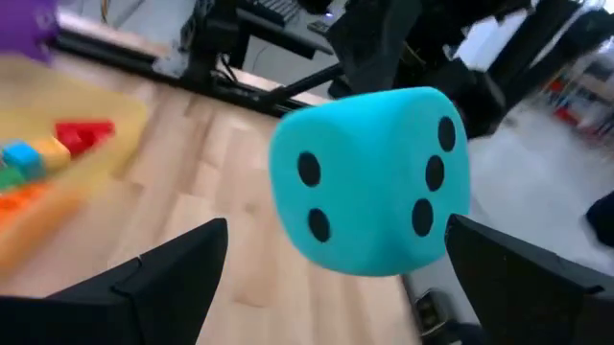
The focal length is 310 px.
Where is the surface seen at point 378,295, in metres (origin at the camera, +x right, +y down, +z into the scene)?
(0.090, 0.157, 0.406)

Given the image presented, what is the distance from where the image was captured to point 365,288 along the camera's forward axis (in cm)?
40.6

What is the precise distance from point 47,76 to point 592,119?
5.557 metres

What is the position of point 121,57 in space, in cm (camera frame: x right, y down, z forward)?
(-36.0, -22.7, 58.9)

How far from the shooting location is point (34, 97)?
1.379 ft

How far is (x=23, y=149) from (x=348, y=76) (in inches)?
14.42

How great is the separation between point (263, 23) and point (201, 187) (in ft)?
2.358

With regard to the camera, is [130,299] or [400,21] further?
[400,21]

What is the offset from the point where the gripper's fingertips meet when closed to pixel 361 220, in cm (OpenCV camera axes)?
(1.2, 0.1, 2.5)

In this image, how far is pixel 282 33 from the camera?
3.213 feet

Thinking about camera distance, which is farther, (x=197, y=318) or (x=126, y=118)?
(x=126, y=118)

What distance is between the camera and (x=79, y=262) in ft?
0.989

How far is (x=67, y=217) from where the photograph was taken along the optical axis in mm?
330

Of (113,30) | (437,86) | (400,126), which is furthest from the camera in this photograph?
(113,30)

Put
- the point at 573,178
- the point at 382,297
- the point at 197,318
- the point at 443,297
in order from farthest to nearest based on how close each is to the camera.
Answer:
the point at 573,178 → the point at 382,297 → the point at 443,297 → the point at 197,318

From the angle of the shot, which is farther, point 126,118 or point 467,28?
point 126,118

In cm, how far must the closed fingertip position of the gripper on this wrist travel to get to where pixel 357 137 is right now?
4.0

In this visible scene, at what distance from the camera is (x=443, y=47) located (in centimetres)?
22.2

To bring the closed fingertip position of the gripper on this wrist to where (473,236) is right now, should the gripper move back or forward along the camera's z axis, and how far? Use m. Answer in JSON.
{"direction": "back", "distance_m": 0.019}

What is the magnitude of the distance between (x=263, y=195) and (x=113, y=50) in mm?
433

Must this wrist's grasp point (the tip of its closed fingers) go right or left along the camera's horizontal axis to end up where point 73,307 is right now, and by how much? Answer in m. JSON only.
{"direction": "left", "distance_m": 0.045}

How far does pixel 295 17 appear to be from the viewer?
1.112 m

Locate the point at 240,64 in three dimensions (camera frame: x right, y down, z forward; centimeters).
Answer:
(-22.9, -36.6, 102.4)

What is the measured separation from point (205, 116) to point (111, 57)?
0.677 ft

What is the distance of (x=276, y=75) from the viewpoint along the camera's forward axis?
1038mm

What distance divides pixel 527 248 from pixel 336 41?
171 millimetres

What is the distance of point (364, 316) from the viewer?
37.3cm
